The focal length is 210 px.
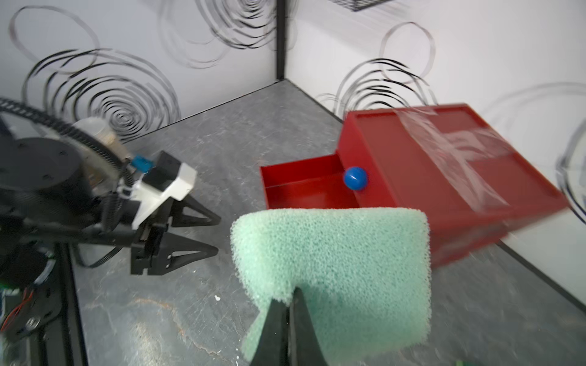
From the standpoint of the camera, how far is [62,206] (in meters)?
0.201

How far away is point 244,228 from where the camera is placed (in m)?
0.096

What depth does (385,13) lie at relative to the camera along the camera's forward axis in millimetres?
464

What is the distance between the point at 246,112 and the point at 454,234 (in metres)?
0.590

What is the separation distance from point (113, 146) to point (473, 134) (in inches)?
25.63

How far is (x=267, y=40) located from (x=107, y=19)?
0.435 metres

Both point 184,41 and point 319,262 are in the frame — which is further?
point 184,41

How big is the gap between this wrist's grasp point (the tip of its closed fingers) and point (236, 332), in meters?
0.309

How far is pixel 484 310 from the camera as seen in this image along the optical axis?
367 mm

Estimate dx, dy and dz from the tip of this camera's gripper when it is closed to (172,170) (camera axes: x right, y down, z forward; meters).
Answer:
(-0.128, -0.063, 0.133)

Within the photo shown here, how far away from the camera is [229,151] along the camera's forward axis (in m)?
0.555

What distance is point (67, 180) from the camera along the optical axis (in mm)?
187

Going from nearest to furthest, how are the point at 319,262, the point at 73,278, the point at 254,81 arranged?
the point at 319,262
the point at 73,278
the point at 254,81

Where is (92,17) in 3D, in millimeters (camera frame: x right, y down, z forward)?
(-414, -326, 434)

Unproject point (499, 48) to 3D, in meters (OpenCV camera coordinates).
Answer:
(0.367, -0.215, 0.354)

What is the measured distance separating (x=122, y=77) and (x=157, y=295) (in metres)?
0.507

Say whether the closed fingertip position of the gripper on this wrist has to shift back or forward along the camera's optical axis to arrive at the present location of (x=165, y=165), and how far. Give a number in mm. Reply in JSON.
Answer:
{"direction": "forward", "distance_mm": 129}

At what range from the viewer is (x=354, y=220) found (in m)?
0.097

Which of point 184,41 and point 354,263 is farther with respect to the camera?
point 184,41

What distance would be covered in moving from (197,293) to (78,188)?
24.3 cm

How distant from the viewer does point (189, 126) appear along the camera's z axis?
0.603 m

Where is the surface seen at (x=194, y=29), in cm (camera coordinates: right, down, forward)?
(-25.4, -38.9, 55.9)

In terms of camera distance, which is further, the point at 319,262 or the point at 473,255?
the point at 473,255

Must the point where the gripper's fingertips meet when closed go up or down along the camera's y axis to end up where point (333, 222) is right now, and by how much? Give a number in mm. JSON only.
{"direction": "up", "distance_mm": 33}

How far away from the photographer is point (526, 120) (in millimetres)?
367

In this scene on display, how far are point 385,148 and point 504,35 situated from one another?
0.310 meters

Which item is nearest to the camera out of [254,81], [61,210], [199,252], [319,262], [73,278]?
[319,262]
